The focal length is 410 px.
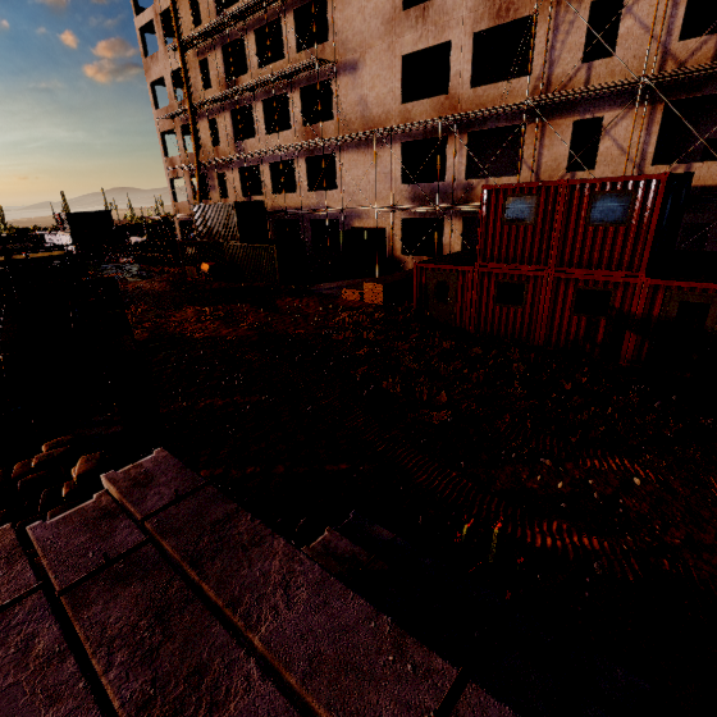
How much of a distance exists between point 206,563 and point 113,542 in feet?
2.52

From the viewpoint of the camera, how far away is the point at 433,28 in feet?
68.7

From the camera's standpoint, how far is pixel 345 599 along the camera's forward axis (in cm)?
233

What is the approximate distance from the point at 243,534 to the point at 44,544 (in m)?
1.43

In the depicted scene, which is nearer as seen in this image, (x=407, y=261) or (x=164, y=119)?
(x=407, y=261)

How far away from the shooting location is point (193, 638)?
2.13m

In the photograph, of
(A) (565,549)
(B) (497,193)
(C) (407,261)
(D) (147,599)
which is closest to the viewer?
(D) (147,599)

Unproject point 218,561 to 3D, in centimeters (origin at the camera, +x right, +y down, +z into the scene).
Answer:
(-93, 134, 260)

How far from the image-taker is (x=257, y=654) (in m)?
2.14

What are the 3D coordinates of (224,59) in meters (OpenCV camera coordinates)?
(-10.09, -22.29, 31.04)

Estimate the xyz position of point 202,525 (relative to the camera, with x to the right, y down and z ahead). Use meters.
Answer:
(-1.15, 1.23, 2.90)

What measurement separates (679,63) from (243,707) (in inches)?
881

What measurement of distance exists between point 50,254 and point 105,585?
10.1 m

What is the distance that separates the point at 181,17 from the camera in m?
29.8

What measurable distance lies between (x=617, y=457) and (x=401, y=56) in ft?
75.0

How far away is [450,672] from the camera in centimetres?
196

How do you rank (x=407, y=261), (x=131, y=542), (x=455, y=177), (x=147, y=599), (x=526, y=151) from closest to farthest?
(x=147, y=599) → (x=131, y=542) → (x=526, y=151) → (x=455, y=177) → (x=407, y=261)

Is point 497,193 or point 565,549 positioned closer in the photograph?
point 565,549

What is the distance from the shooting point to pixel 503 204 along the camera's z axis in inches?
533

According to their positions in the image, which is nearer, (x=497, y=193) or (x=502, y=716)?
(x=502, y=716)

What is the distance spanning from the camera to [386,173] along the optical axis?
25022 millimetres

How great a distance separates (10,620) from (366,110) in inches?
1086

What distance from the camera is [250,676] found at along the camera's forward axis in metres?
1.95
